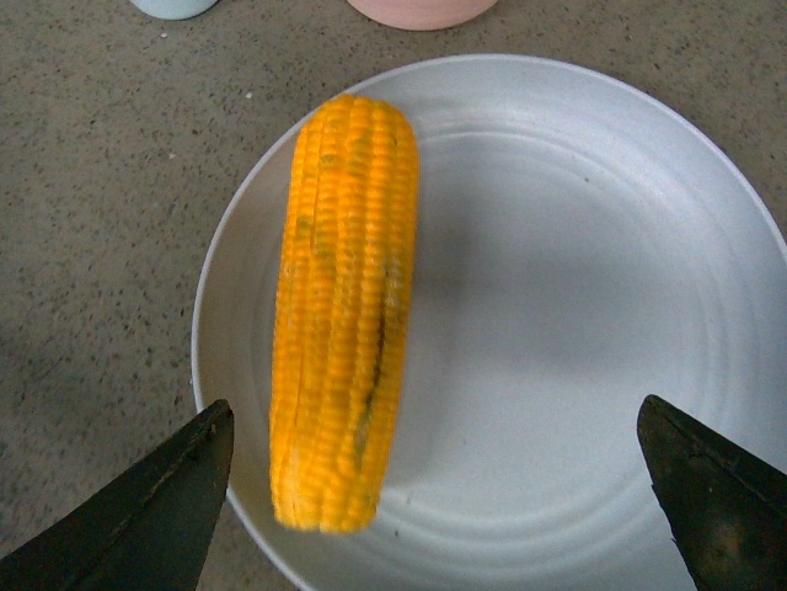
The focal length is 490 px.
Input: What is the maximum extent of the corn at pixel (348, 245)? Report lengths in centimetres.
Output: Roughly 14.7 cm.
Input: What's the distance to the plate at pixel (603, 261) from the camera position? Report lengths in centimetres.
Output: 20.1 cm.
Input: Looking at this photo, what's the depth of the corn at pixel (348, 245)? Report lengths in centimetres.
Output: It's 16.2 cm away.
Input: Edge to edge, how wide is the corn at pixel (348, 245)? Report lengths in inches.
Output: Best guess: 1.8 in.
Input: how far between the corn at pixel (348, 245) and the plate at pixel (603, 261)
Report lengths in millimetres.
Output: Roughly 109 mm in a straight line.
